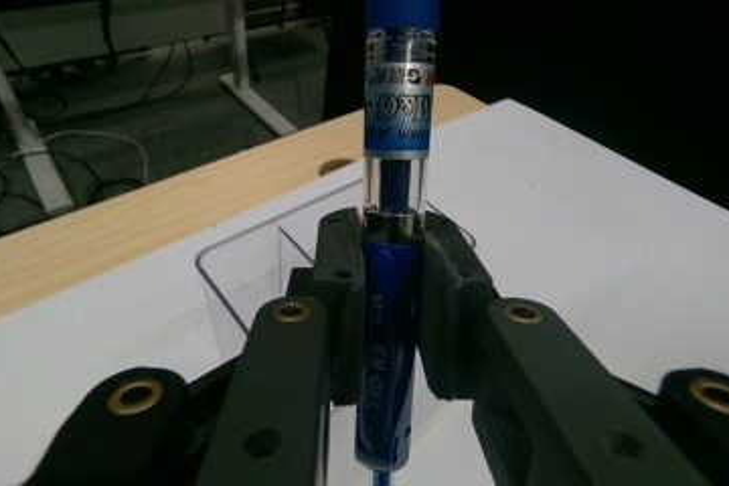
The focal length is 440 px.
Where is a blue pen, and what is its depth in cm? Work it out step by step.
Location: (381, 414)
Edges: (363, 241), (420, 243)
Size in the image = sqrt((420 - 363)**2 + (243 - 241)**2) = 57 px
Real size ~ 1.3 cm
Distance = focal length * real size / size in the image = 440 * 1.3 / 57 = 10.0 cm
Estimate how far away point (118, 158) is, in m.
1.406
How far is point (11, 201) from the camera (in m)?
1.250
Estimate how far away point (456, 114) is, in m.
0.535
